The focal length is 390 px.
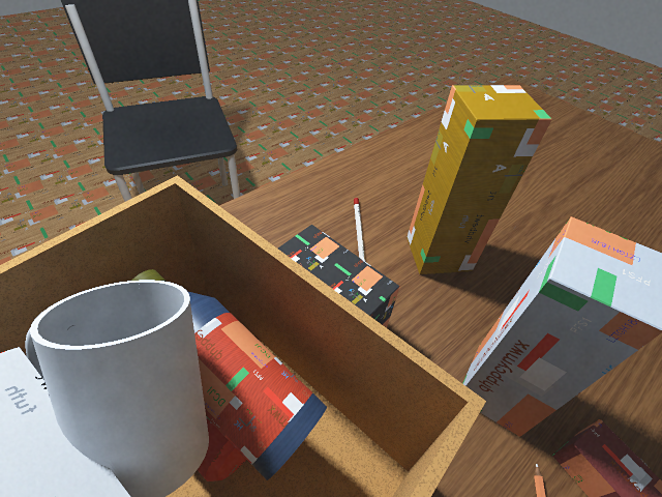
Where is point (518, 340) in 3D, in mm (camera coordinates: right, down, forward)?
(145, 71, 299)

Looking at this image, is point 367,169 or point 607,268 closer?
point 607,268

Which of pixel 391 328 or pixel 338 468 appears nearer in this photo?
pixel 338 468

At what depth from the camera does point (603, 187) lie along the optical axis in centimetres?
65.8

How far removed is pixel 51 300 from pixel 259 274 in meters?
0.162

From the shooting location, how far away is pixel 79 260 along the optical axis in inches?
12.04

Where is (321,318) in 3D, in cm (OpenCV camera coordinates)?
(-0.7, 5.3, 29.3)

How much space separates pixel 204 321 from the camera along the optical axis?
28.3cm

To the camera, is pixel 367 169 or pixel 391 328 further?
pixel 367 169

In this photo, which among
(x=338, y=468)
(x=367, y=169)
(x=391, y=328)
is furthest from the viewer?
(x=367, y=169)

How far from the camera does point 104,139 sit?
137.6 centimetres

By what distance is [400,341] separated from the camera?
249 mm

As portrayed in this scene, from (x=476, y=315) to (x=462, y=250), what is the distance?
0.080m

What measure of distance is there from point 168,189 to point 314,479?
284 mm

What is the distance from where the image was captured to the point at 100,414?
7.66 inches

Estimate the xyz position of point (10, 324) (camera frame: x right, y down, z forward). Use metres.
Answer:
(-0.239, 0.057, 0.290)

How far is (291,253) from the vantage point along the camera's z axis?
405 mm

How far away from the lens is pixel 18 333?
29.8 cm

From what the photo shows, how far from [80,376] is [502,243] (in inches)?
20.57

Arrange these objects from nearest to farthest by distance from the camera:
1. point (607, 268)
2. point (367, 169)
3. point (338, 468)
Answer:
point (607, 268) < point (338, 468) < point (367, 169)

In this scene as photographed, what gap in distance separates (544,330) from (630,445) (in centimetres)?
21.7

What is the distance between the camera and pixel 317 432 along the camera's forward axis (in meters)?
0.366

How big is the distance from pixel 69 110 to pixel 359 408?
273.4 centimetres
